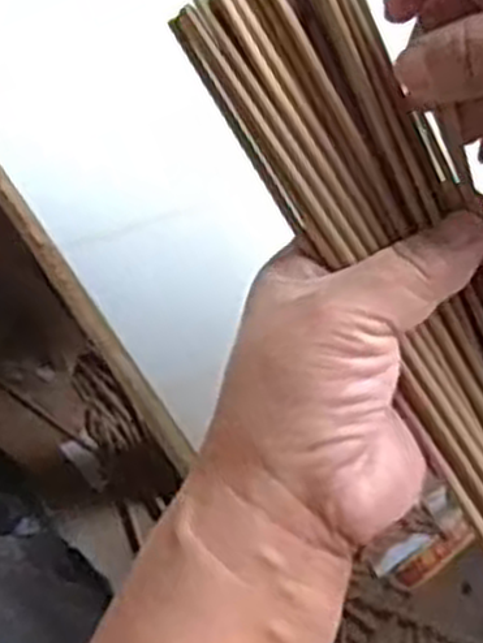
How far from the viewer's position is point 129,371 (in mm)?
374

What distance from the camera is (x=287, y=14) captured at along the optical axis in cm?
30.0

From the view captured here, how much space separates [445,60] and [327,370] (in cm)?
9.2

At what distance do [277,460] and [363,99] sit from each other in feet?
0.367

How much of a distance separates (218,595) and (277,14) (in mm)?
171

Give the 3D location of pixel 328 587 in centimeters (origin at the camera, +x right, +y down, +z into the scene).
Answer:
(2.5, 7.5, 29.3)

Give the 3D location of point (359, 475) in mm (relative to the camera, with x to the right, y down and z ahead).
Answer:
(33, 43, 286)

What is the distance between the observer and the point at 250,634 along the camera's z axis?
0.921 ft

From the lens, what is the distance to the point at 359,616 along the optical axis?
0.772 m

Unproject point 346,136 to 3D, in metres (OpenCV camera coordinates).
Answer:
(0.032, -0.057, 0.302)

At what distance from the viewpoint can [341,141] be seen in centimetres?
30.1

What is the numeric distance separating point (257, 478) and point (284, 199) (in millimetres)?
85

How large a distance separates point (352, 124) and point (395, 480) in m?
0.107

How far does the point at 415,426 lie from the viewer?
0.988ft

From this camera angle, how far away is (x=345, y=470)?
28.2cm

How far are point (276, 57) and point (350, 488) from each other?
0.130 metres

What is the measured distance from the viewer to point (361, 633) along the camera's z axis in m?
0.770

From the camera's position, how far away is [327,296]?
28.2 centimetres
